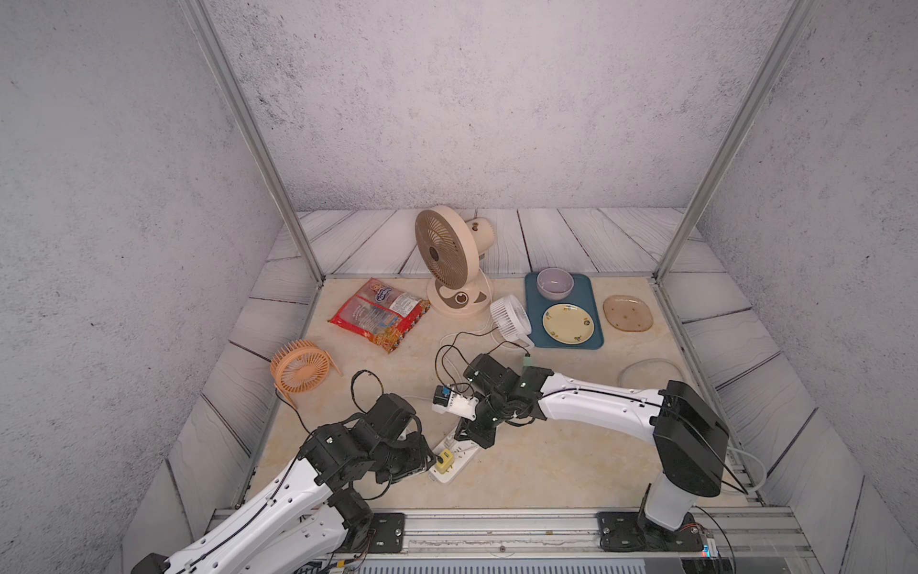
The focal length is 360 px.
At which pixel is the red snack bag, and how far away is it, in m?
(384, 314), 1.073 m
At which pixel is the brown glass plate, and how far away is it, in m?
(626, 313), 1.129 m
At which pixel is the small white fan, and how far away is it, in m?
(510, 316), 0.967 m
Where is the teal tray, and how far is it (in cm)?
(574, 321), 109.5 cm
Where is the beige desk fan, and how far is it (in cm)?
(451, 244), 92.8 cm
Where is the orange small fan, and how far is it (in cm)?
(300, 365), 89.1 cm
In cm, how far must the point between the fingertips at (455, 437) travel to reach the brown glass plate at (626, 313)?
67.7
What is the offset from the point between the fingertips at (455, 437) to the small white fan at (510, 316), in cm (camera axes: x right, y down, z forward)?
14.1, -25.5, 18.4
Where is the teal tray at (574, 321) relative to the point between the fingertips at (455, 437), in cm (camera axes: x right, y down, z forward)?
35.0, -23.5, 31.2
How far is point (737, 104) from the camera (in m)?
0.86
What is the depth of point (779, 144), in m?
0.79
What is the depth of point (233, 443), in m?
0.83
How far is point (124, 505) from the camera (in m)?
0.57
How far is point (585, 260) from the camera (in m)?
1.23
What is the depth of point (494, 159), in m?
0.97
